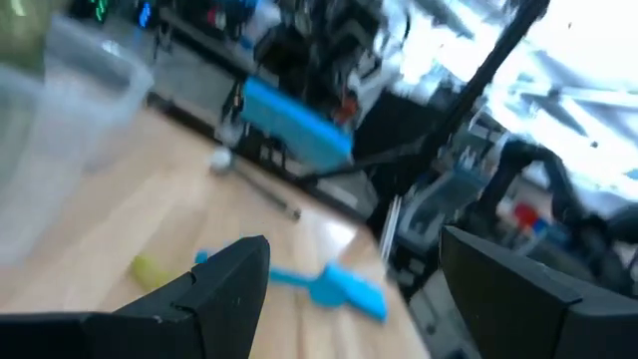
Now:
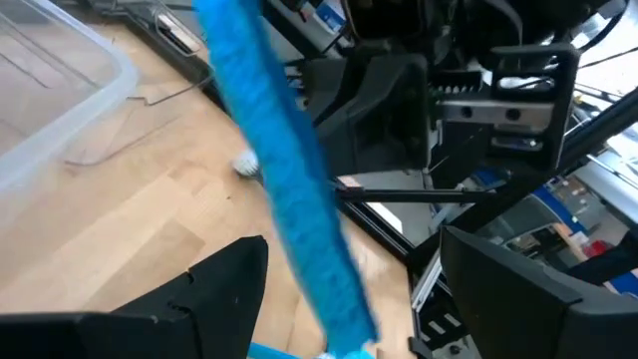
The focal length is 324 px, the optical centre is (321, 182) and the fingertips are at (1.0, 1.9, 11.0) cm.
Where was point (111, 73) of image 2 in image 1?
[123, 85]
